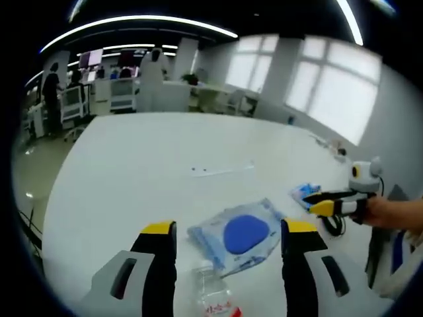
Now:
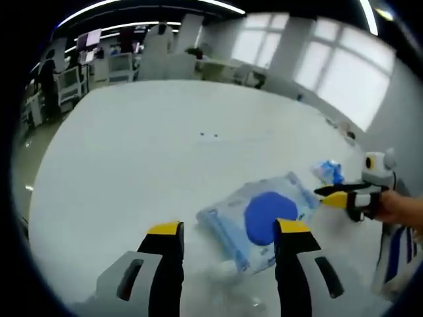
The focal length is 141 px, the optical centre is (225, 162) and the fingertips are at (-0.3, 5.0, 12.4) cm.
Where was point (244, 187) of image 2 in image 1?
[223, 212]
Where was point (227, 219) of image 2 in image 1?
[209, 234]
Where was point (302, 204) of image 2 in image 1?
[274, 224]
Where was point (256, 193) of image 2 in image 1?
[233, 215]
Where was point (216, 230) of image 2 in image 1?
[201, 242]
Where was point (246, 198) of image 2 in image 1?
[225, 219]
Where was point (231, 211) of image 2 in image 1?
[213, 229]
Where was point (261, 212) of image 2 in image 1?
[238, 230]
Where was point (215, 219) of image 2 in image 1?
[200, 234]
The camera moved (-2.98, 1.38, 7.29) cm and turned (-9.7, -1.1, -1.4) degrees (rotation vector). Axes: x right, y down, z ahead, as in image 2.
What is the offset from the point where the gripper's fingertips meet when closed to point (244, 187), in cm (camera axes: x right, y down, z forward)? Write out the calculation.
Match in image 1: (223, 212)
Lens distortion: small
Corrected for the turn = (223, 212) rotated by (9.7, 1.1, 1.4) degrees = (225, 186)
Parallax in x = 225 - 244 = -19 px
Pixels from centre = 225 - 225 = 0 px
Depth = (focal length * move right - pixels from centre * move ahead) / parallax = (141 * (-2.98) - 0 * 7.29) / (-19) = (-420.18 - 0) / (-19) = -420.18 / (-19) = 22.1 cm
Right of the camera = (x - centre x) * depth / focal length = (244 - 225) * 22.1 / 141 = 3.0 cm
Down from the camera = (y - centre y) * depth / focal length = (187 - 162) * 22.1 / 141 = 3.9 cm
Offset = (right, down, depth) - fingertips = (3.0, 3.9, 22.1) - (-0.3, 5.0, 12.4) = (3.3, -1.1, 9.7) cm
Would closing now pinch that exact spot? no
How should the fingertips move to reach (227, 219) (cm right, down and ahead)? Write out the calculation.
Match in image 1: (209, 234)
Lens distortion: too large to triangulate
Depth: about 17.6 cm
Right of the camera: about 0.2 cm
Down from the camera: about 7.5 cm
Offset = (right, down, depth) - fingertips = (0.2, 7.5, 17.6) - (-0.3, 5.0, 12.4) = (0.5, 2.5, 5.2) cm
Would closing now pinch that exact spot? no
